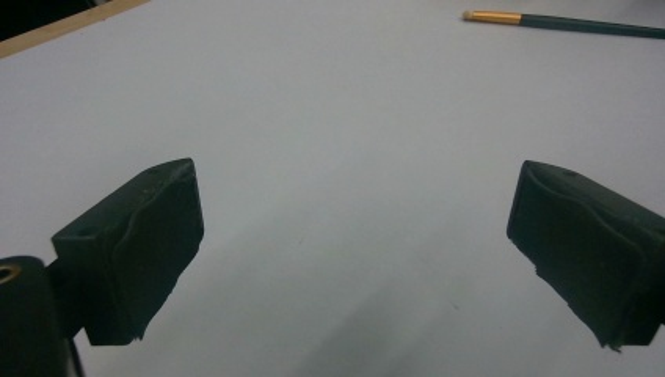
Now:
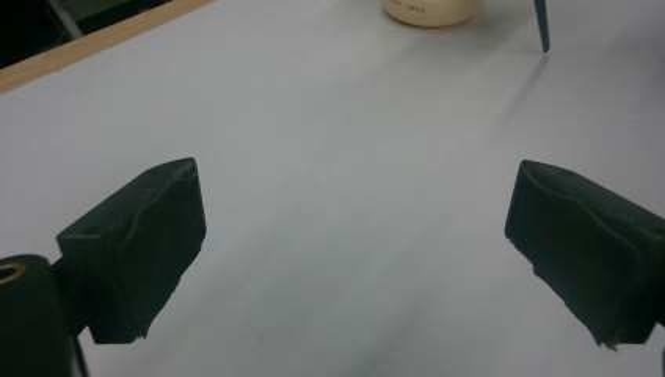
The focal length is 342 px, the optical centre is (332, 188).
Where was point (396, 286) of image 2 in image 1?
[433, 200]
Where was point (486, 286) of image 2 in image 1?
hidden
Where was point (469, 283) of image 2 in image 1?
[507, 199]
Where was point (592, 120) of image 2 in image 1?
[637, 60]
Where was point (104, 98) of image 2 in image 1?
[146, 43]
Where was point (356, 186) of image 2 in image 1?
[392, 116]
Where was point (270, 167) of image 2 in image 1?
[307, 99]
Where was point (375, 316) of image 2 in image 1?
[412, 224]
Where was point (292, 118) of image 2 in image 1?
[328, 59]
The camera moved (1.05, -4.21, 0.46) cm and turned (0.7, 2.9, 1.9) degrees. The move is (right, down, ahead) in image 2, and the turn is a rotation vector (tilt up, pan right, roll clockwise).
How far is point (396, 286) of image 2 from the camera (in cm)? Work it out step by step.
Same point in image 1: (433, 200)
Lens distortion: small
Corrected for the turn = (433, 200) rotated by (-0.7, -2.9, -1.9) degrees = (415, 201)
Shift in y = 201 - 286 = -85 px
Pixels from centre = 201 - 188 = 13 px
Depth = (focal length * move down - pixels from centre * move ahead) / shift = (342 * (-4.21) - 13 * 0.46) / (-85) = (-1439.82 - 5.98) / (-85) = -1445.8 / (-85) = 17.0 cm
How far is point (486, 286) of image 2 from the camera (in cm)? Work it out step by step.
Same point in image 1: hidden, so can't triangulate
Depth by eye: about 16.7 cm
